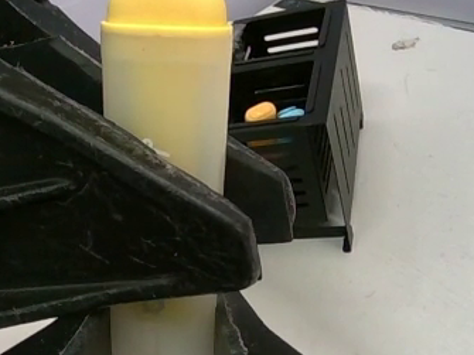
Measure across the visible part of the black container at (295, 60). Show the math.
True size ≈ 20.8 cm
Opposite edges: (295, 10), (295, 235)
Size in pixels = 235 - 10 = 225 px
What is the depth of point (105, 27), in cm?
9.7
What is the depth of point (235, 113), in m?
0.48
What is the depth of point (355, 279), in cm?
43.5
